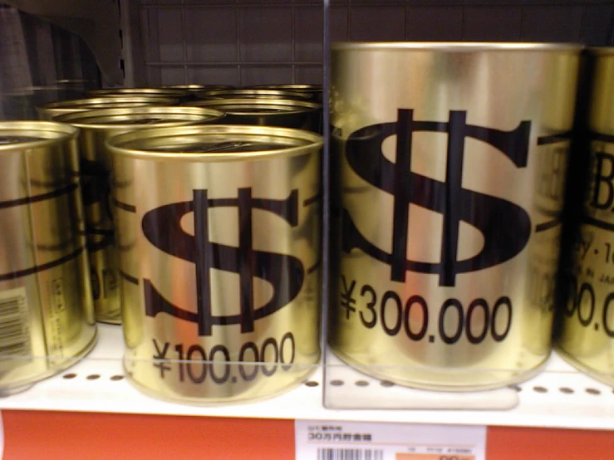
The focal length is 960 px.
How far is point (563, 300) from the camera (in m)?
0.451
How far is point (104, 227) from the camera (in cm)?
47.0
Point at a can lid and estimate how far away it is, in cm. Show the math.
Pixel: (453, 46)
Opposite edges: (331, 46), (582, 46)
Span in the image = 582 - 331 = 251 px
Real span ≈ 10.0 cm
Depth = focal length · real span / span in the image = 960 · 10.0 / 251 = 38.2 cm
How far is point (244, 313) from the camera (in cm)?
40.4
